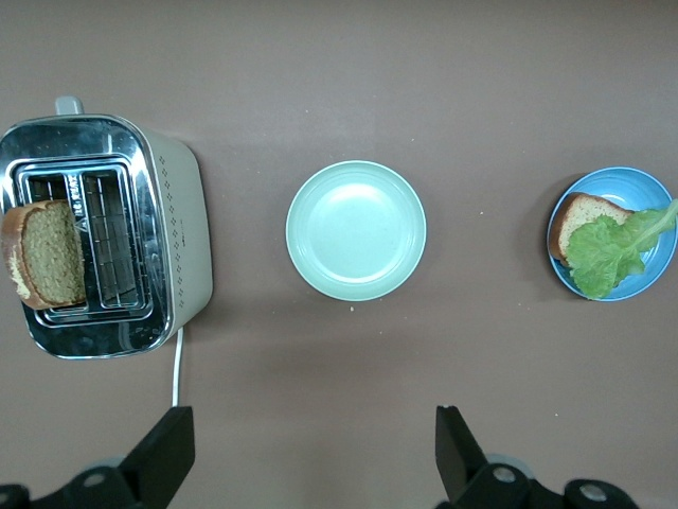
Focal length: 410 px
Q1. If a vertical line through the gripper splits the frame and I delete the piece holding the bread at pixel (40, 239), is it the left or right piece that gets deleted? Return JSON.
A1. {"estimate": "left"}

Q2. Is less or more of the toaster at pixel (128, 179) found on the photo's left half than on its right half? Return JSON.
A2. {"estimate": "more"}

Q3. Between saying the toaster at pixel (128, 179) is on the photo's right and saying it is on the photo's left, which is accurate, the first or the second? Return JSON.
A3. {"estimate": "the second"}

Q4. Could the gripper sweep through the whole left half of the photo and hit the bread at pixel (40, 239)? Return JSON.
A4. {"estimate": "yes"}

